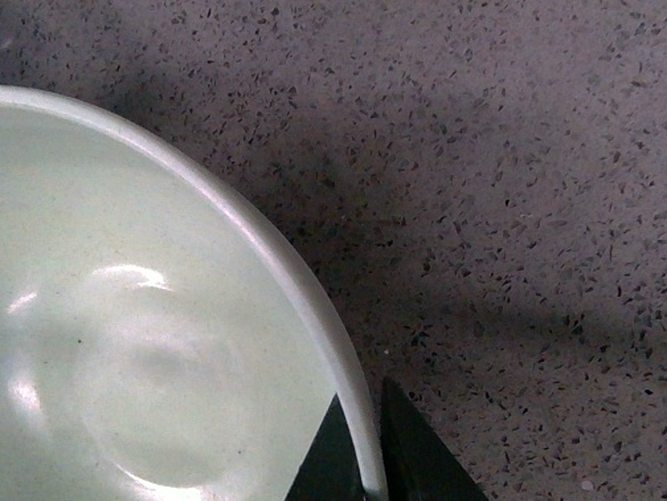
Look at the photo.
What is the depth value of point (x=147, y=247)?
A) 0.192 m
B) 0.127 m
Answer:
B
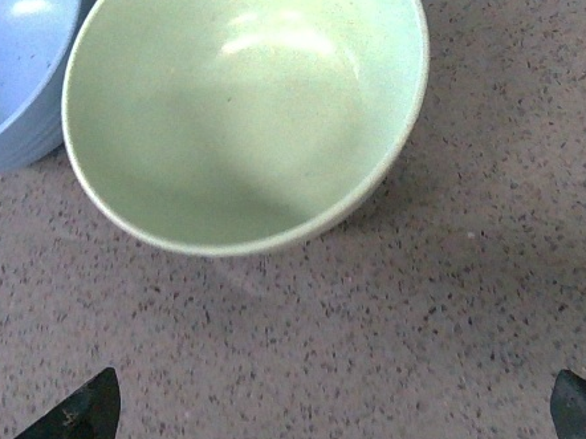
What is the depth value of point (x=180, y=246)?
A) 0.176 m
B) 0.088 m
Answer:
A
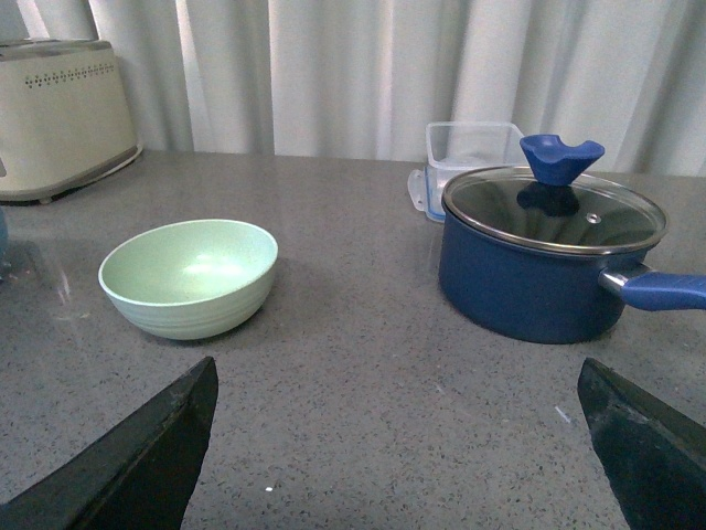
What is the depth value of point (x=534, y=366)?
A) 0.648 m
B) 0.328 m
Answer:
B
